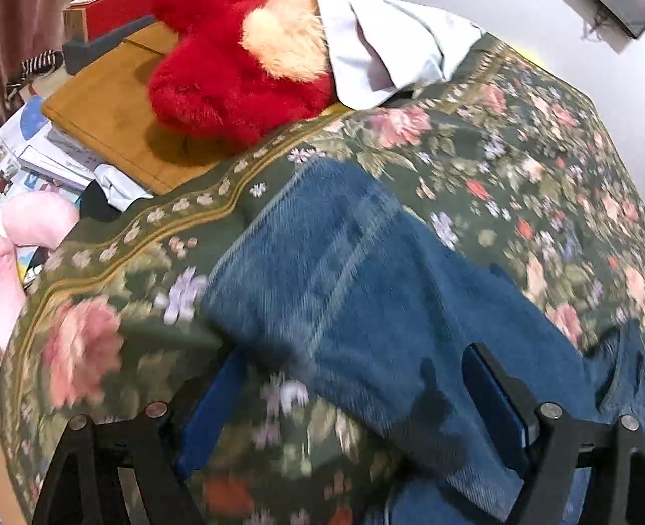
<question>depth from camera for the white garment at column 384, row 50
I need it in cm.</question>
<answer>Approximately 30.3 centimeters</answer>
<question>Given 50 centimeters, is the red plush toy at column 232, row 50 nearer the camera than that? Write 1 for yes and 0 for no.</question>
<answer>1</answer>
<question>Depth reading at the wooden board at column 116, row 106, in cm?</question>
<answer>Approximately 26.1 centimeters</answer>
